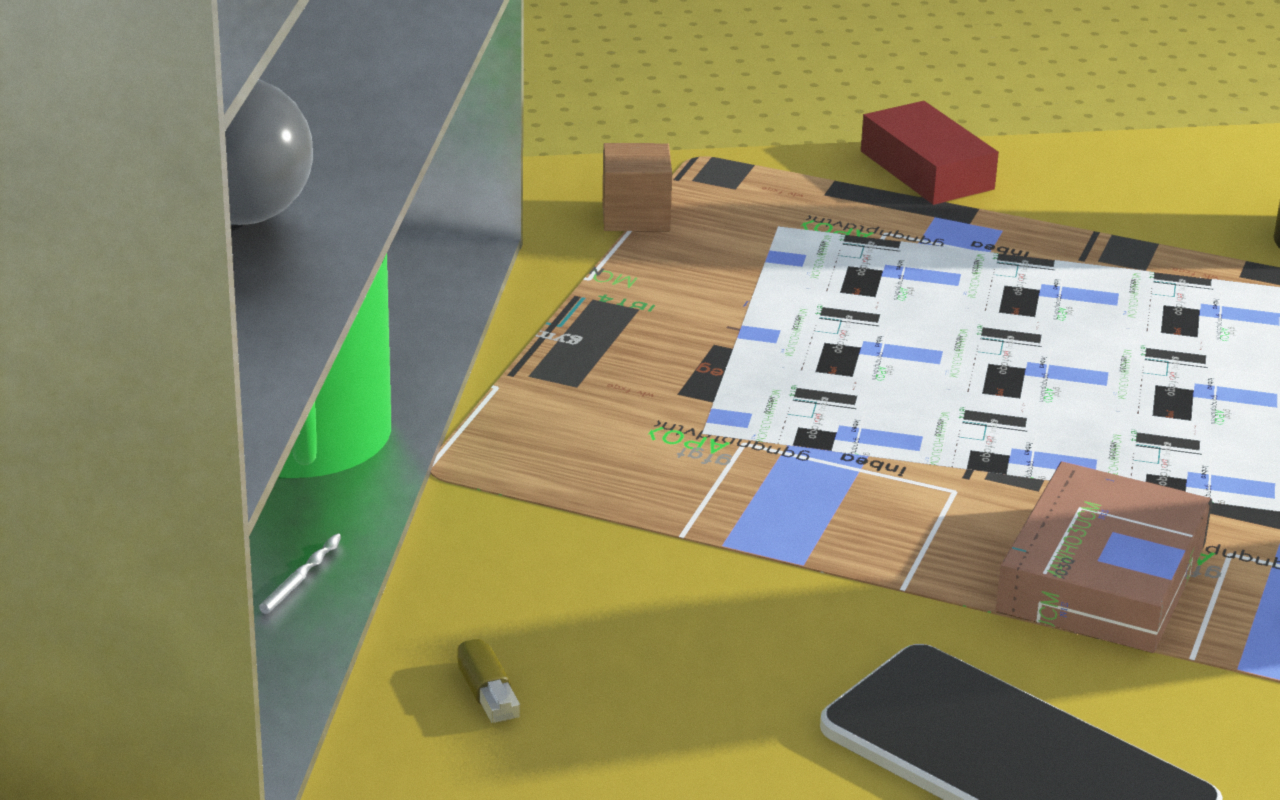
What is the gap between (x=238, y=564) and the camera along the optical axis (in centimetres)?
91.6

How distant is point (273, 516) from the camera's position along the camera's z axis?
1187mm

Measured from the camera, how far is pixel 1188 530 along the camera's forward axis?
1.159m

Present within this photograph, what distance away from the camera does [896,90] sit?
337.5 centimetres

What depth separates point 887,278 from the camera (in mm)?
1392

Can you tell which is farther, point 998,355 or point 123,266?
point 998,355

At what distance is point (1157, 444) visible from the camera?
49.73 inches

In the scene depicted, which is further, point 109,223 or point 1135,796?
point 1135,796

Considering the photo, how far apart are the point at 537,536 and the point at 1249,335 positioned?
0.393 metres

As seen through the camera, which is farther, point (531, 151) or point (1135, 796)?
point (531, 151)

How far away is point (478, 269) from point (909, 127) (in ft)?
0.875

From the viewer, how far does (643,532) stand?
1.193 m

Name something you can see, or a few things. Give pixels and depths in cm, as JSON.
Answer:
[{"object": "plug", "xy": [487, 680], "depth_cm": 108.1}, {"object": "cube", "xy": [637, 187], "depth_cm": 141.5}]

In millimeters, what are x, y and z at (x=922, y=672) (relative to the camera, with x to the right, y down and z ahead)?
(113, 109, 1099)

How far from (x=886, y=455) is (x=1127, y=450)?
0.367 feet

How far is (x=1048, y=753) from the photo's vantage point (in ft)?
3.468

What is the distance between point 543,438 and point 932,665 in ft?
0.785

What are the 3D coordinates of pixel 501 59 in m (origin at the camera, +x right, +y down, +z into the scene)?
(-0.069, -0.169, 1.357)
